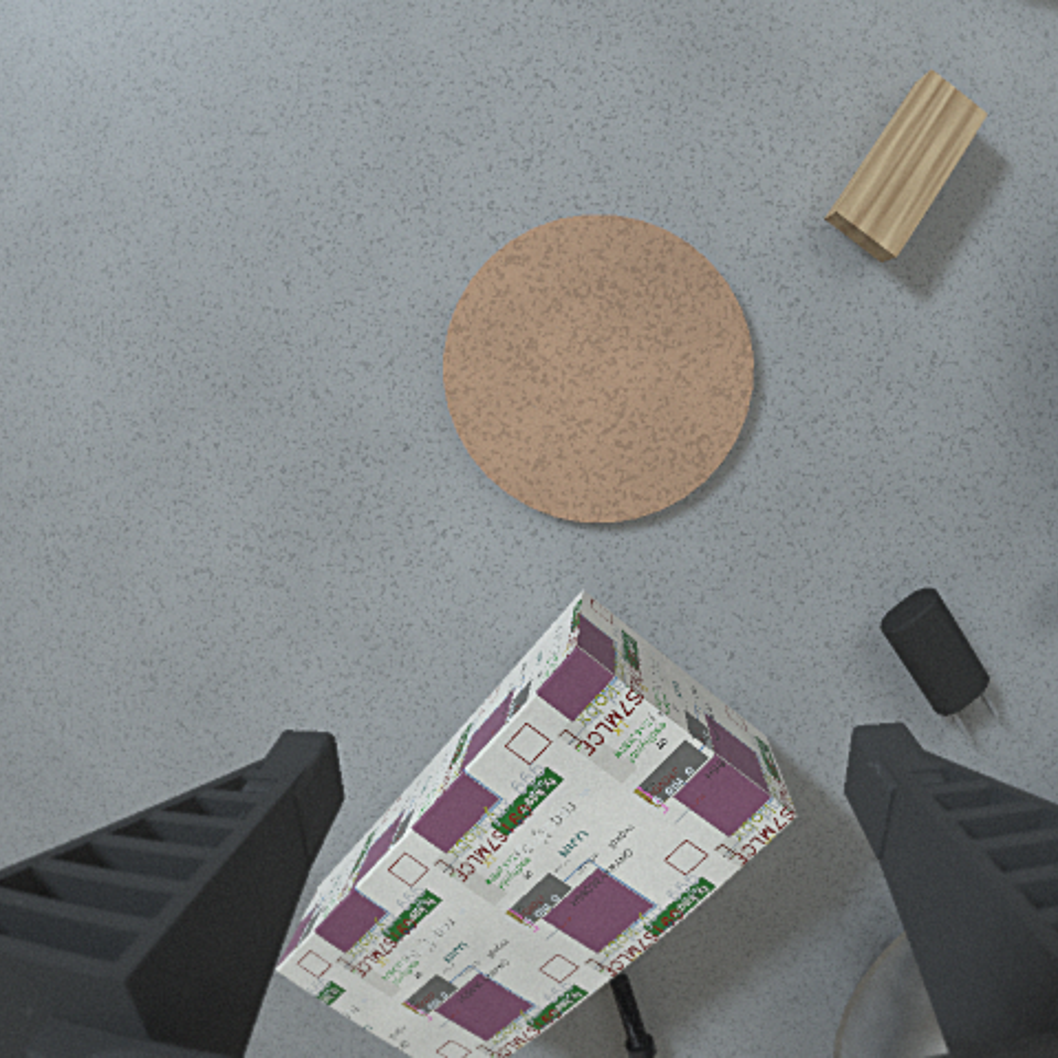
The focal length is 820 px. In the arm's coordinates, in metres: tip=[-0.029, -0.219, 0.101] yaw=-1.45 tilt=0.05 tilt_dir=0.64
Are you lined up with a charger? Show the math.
Charger: pixel (937, 653)
Going straight down, the gripper lands at: (601, 552)
Error right in the image ≈ 0.108 m
Error up in the image ≈ -0.030 m
Image right, in the arm's axes = (cos(yaw), sin(yaw)) = (cos(-1.45), sin(-1.45)) = (0.121, -0.993)
Image up, in the arm's axes = (-sin(yaw), cos(yaw)) = (0.993, 0.121)
Move = error right × image right + error up × image up = 0.108 × (0.121, -0.993) + (-0.030) × (0.993, 0.121) = (-0.017, -0.111) m
Target = tip + move = (-0.029, -0.219) + (-0.017, -0.111) = (-0.046, -0.330) m
Distance to move = √((-0.017)² + (-0.111)²) = 0.112 m
Lined up (within 0.02 m)? 0.112 ≥ 0.02, so no
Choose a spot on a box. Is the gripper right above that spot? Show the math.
Box: pixel (541, 847)
Going straight down, the gripper lands at: (601, 552)
Error right in the image ≈ -0.017 m
Error up in the image ≈ -0.072 m
Image right, in the arm's axes = (cos(yaw), sin(yaw)) = (cos(-1.45), sin(-1.45)) = (0.121, -0.993)
Image up, in the arm's axes = (-sin(yaw), cos(yaw)) = (0.993, 0.121)
Move = error right × image right + error up × image up = -0.017 × (0.121, -0.993) + (-0.072) × (0.993, 0.121) = (-0.074, 0.008) m
Target = tip + move = (-0.029, -0.219) + (-0.074, 0.008) = (-0.103, -0.211) m
Distance to move = √((-0.074)² + 0.008²) = 0.074 m
Lined up (within 0.02 m)? 0.074 ≥ 0.02, so no
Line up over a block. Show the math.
Block: pixel (907, 166)
Going straight down, the gripper lands at: (601, 552)
Error right in the image ≈ 0.094 m
Error up in the image ≈ 0.121 m
Image right, in the arm's axes = (cos(yaw), sin(yaw)) = (cos(-1.45), sin(-1.45)) = (0.121, -0.993)
Image up, in the arm's axes = (-sin(yaw), cos(yaw)) = (0.993, 0.121)
Move = error right × image right + error up × image up = 0.094 × (0.121, -0.993) + 0.121 × (0.993, 0.121) = (0.132, -0.079) m
Target = tip + move = (-0.029, -0.219) + (0.132, -0.079) = (0.103, -0.298) m
Distance to move = √(0.132² + (-0.079)²) = 0.154 m
Already lined up (within 0.02 m)? 0.154 ≥ 0.02, so no
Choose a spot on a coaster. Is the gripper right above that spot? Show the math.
Coaster: pixel (598, 369)
Going straight down, the gripper lands at: (601, 552)
Error right in the image ≈ 0.000 m
Error up in the image ≈ 0.057 m
Image right, in the arm's axes = (cos(yaw), sin(yaw)) = (cos(-1.45), sin(-1.45)) = (0.121, -0.993)
Image up, in the arm's axes = (-sin(yaw), cos(yaw)) = (0.993, 0.121)
Move = error right × image right + error up × image up = 0.000 × (0.121, -0.993) + 0.057 × (0.993, 0.121) = (0.057, 0.007) m
Target = tip + move = (-0.029, -0.219) + (0.057, 0.007) = (0.028, -0.212) m
Distance to move = √(0.057² + 0.007²) = 0.057 m
Lined up (within 0.02 m)? 0.057 ≥ 0.02, so no
